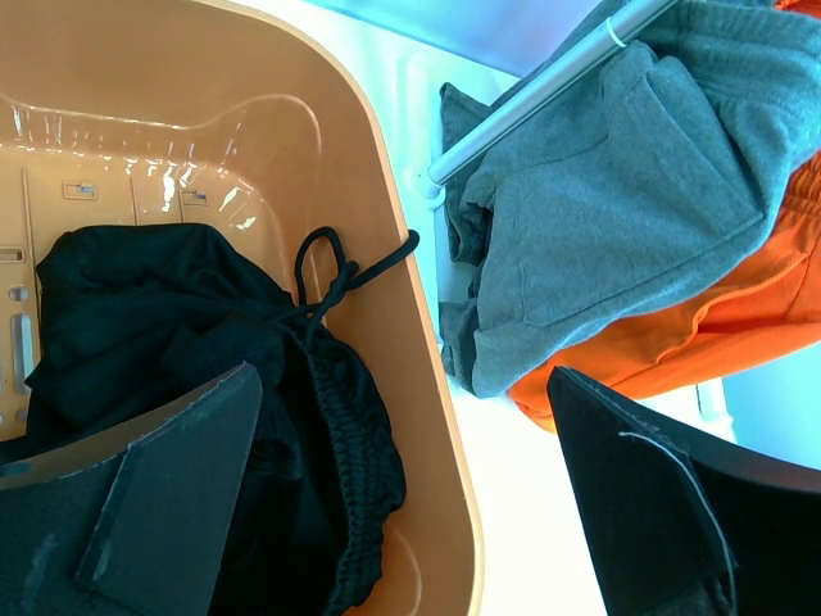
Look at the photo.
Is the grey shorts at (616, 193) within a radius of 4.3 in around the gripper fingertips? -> no
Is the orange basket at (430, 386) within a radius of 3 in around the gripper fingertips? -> no
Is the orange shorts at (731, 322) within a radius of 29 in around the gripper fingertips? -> yes
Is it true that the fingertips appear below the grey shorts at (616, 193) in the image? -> yes
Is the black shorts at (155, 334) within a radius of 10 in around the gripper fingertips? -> yes
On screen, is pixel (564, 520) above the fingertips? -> no
